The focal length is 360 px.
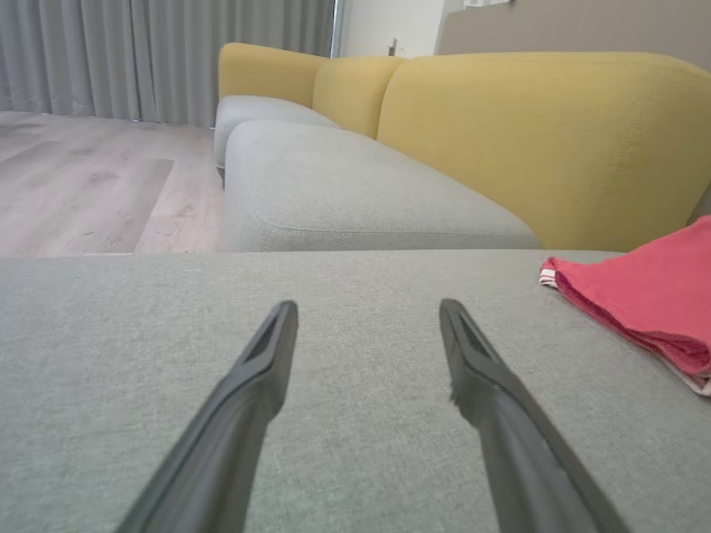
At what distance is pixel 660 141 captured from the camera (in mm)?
588

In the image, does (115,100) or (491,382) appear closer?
(491,382)

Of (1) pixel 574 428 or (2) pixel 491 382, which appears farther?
(1) pixel 574 428

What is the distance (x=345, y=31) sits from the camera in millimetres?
2881

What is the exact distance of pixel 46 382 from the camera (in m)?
0.165

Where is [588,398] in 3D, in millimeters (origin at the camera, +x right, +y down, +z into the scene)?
(134, 76, 198)

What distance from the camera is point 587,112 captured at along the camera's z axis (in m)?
0.644

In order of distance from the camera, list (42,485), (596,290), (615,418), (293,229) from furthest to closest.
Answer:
(293,229), (596,290), (615,418), (42,485)

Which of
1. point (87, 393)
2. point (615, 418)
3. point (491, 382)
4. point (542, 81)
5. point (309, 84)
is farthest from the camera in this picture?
point (309, 84)

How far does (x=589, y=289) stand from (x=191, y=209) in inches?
55.73

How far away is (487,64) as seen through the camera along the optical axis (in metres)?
0.939

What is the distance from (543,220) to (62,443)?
2.575 feet

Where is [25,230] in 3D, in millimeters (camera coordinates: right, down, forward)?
(-997, -109, 1085)

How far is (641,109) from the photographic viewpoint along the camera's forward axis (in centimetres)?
58.0

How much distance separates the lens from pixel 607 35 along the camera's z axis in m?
0.917

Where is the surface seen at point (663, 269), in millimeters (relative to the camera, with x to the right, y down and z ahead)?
(264, 2, 295)

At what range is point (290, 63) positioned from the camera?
7.986 ft

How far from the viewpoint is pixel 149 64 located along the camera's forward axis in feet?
9.566

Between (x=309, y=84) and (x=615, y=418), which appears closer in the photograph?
(x=615, y=418)

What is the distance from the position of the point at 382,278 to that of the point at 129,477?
8.53 inches

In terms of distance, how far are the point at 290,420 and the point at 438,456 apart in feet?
0.224

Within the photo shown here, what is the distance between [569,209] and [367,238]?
416 millimetres

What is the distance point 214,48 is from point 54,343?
3490mm
